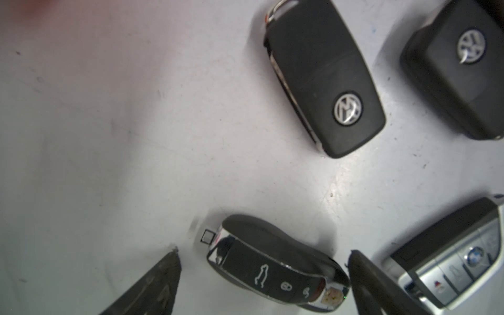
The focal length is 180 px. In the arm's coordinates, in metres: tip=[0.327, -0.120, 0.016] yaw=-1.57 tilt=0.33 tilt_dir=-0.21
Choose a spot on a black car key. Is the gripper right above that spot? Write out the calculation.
Black car key: pixel (317, 61)
Where the gripper would land: (259, 257)
Gap right in the image ≈ 0.023 m
Gap up in the image ≈ 0.089 m
Image right, in the arm's axes = (cos(yaw), sin(yaw)) = (cos(-1.57), sin(-1.57)) = (0.001, -1.000)
Image up, in the arm's axes = (-sin(yaw), cos(yaw)) = (1.000, 0.001)
Move = gap right · image right + gap up · image up = 0.023 · (0.001, -1.000) + 0.089 · (1.000, 0.001) = (0.089, -0.023) m
New position = tip + move = (0.327, -0.120) + (0.089, -0.023) = (0.416, -0.143) m
Distance to move = √(0.089² + (-0.023)²) = 0.092 m
Lined up (within 0.02 m)? 0.092 ≥ 0.02, so no
